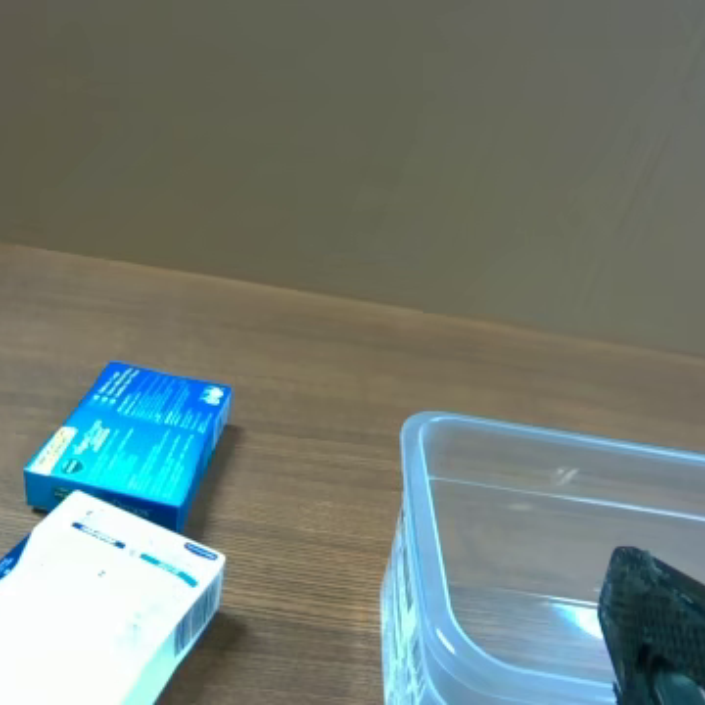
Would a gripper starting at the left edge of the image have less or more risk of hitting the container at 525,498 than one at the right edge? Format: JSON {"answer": "less"}
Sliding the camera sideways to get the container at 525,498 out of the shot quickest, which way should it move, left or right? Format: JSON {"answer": "left"}
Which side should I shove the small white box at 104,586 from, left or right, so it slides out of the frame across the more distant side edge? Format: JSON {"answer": "left"}
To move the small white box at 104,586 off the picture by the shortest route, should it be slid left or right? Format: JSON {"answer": "left"}
